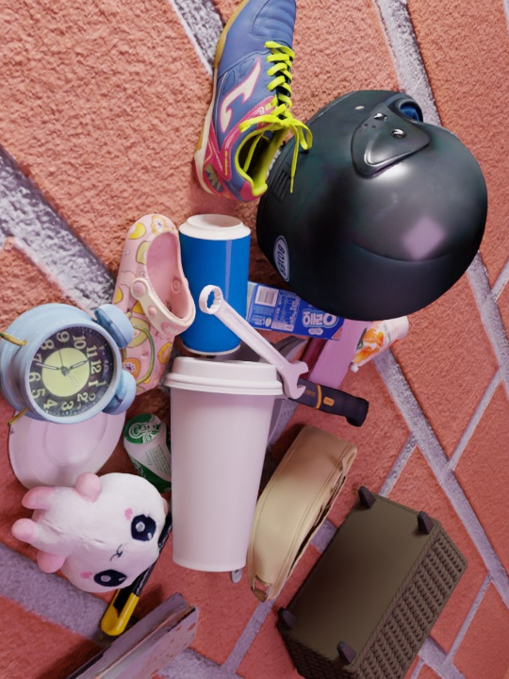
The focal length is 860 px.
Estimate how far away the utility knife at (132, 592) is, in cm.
107.3
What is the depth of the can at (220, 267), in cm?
97.7
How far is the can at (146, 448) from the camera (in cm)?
100.2
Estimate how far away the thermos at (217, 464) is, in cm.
95.5
